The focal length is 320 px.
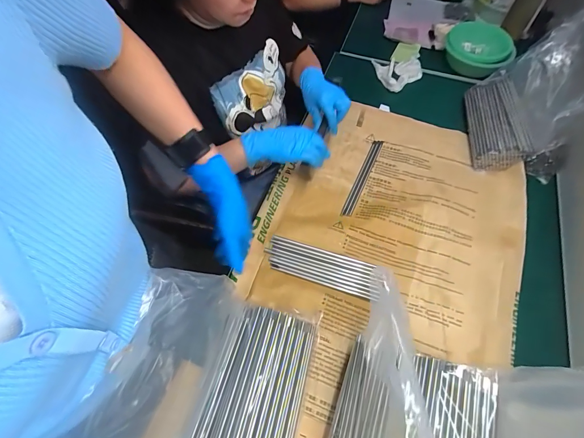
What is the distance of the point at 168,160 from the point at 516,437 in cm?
56.5

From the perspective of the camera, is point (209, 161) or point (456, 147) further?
point (456, 147)

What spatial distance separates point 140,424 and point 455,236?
24.08 inches

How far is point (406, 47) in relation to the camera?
3.183ft

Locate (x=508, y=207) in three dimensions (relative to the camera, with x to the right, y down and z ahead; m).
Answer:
(0.460, -0.025, 0.674)

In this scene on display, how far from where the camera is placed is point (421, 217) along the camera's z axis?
0.662m

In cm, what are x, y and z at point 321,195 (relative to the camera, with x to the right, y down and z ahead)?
(6.5, -5.2, 70.6)

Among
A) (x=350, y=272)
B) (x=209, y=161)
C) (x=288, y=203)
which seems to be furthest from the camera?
(x=288, y=203)

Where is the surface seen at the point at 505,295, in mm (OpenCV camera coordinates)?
(392, 141, 585)

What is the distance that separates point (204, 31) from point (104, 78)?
1.136 feet

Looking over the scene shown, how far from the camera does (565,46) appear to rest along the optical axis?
2.305 ft

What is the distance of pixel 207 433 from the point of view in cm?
45.2

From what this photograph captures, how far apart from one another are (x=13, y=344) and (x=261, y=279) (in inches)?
17.63

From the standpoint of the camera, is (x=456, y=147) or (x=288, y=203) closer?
(x=288, y=203)

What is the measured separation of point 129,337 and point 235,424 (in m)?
0.209

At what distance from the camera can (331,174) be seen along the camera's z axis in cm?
73.3

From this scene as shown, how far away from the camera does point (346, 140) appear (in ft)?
2.578

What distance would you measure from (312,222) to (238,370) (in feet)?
1.049

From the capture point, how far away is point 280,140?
0.612m

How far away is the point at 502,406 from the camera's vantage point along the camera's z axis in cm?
42.8

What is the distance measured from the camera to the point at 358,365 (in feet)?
1.585

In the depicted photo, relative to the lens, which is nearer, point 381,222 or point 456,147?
point 381,222

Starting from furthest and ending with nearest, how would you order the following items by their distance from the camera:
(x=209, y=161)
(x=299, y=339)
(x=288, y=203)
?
(x=288, y=203) > (x=299, y=339) > (x=209, y=161)
